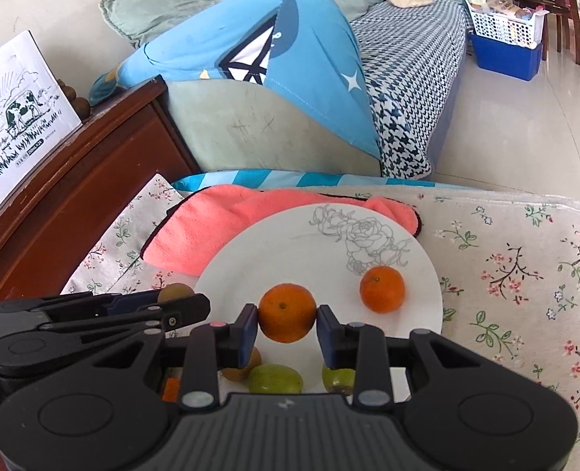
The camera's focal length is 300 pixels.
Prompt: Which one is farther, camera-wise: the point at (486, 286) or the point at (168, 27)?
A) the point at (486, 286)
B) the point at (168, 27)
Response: B)

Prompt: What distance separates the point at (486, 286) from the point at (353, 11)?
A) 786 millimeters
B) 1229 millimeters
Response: B)

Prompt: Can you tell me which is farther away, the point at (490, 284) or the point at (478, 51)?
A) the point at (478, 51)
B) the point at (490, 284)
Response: A)

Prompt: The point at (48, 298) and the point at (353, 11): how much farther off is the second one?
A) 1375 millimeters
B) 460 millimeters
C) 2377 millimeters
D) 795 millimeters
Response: D)

